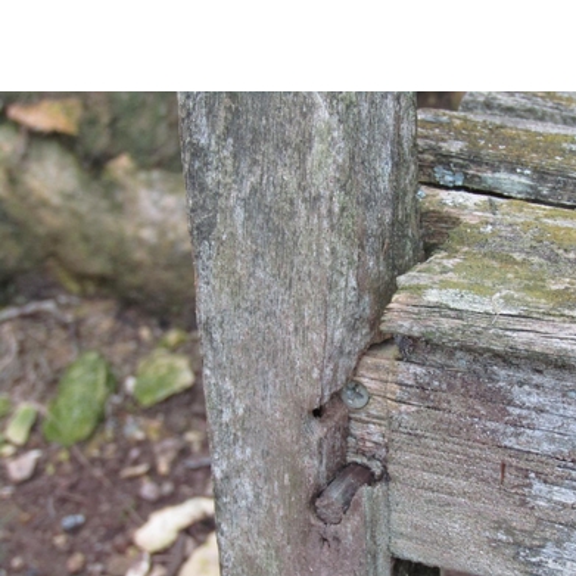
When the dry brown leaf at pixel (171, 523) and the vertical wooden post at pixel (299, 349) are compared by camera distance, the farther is the dry brown leaf.
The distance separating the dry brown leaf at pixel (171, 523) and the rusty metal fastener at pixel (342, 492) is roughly 31.8 cm.
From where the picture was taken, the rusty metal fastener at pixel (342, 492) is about 44.5 cm away.
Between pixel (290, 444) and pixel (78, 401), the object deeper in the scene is pixel (78, 401).
